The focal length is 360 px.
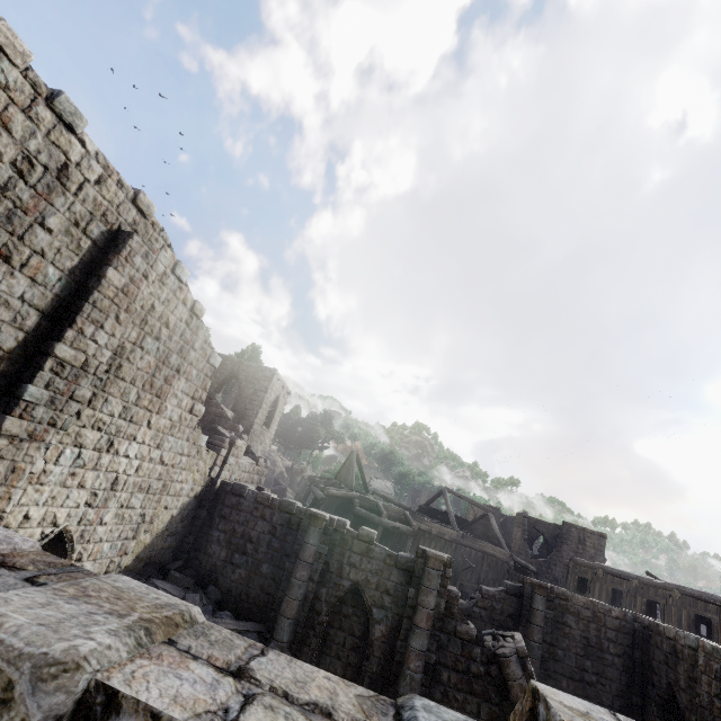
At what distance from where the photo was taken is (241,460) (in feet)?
57.5

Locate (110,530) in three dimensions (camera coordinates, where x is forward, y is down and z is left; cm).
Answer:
(1067, 502, 739)

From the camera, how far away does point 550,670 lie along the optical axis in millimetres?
15875

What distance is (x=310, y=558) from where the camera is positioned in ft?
44.8

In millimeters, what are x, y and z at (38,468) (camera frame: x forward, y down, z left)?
(7770, 2319, 6932)

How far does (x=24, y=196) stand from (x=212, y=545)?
13163mm

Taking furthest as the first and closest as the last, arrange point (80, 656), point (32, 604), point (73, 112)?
point (73, 112) → point (32, 604) → point (80, 656)

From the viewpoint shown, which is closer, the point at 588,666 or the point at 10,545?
the point at 10,545

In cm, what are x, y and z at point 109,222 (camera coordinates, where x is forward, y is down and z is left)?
(840, -322, 584)

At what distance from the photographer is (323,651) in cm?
1307

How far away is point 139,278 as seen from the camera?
9.07 m

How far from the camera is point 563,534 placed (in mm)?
34188

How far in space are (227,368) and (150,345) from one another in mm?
19608

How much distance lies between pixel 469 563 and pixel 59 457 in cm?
2455

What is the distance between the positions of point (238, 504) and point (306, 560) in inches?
149

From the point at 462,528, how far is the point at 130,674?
40171 mm

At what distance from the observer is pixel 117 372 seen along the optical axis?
9.59 metres

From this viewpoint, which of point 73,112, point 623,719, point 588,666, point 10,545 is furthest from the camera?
point 588,666

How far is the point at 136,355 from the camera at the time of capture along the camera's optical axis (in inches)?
397

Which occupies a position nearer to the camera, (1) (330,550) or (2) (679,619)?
(1) (330,550)

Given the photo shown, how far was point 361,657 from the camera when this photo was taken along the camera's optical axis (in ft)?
42.3

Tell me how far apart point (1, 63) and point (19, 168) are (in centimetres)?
156

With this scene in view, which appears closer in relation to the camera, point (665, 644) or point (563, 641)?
point (665, 644)
